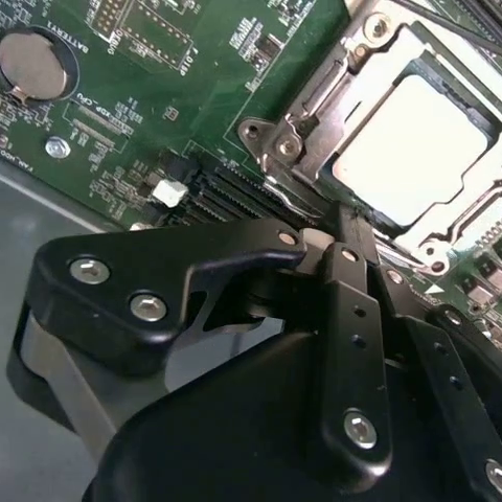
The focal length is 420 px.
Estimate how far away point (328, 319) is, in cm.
8.6
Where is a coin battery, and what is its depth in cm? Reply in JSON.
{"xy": [28, 65], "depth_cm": 12.9}
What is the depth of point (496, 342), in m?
0.205
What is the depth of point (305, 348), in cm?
8.4
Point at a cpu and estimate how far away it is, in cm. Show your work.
Position in the image: (420, 146)
Edge pixels: (372, 205), (454, 105)
Size in pixels = √((454 − 372)² + (205 − 105)²) = 129 px
True size ≈ 4.4 cm
Depth = focal length × true size / size in pixels = 420 × 4.4 / 129 = 14.3 cm
